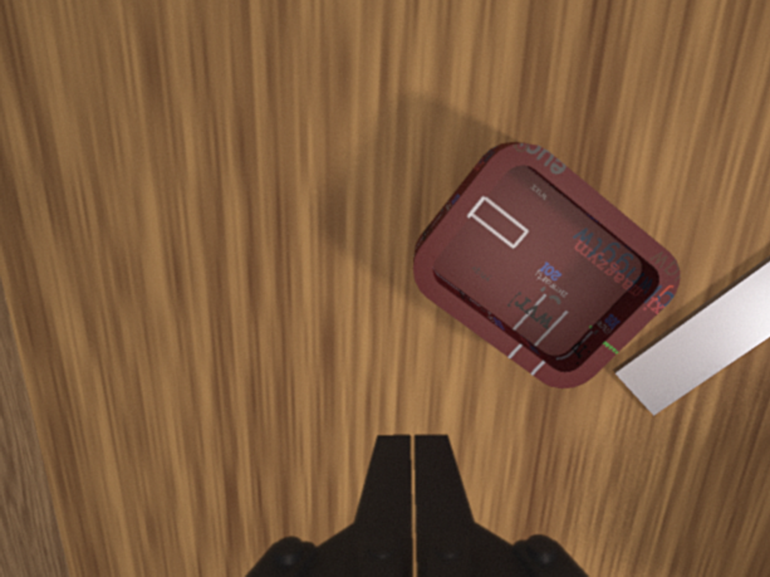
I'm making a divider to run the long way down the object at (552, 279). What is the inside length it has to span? ~0.071m.
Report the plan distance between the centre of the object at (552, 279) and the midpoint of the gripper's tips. ~0.058m.
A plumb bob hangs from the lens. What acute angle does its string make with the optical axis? ~19°.
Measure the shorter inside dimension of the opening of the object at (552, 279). ~0.052m.
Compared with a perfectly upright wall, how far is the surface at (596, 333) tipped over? ~1°.
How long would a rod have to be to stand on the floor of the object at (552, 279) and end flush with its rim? ~0.014m.
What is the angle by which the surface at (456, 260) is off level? ~0°.
